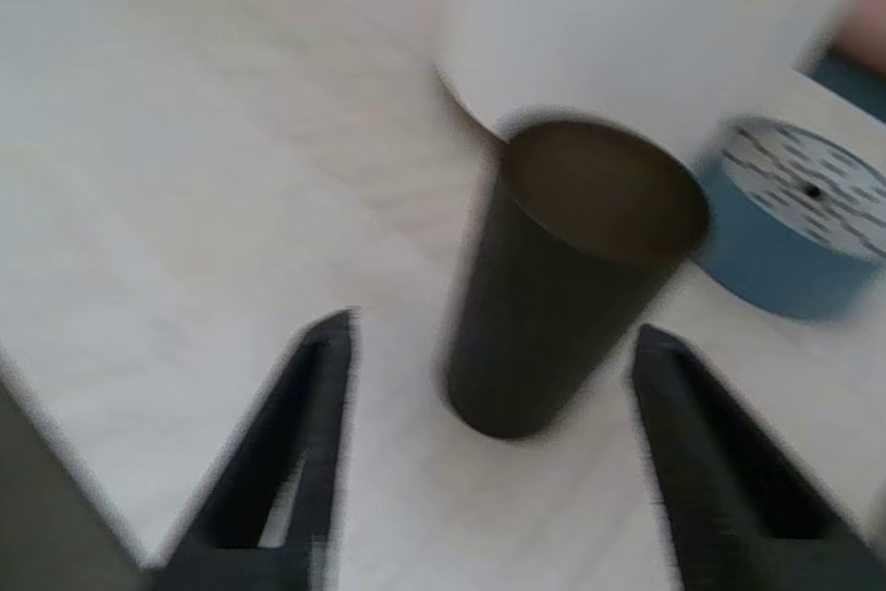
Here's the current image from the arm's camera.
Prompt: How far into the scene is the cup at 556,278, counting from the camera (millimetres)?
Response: 230 millimetres

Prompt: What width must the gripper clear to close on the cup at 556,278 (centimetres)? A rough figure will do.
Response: 6 centimetres

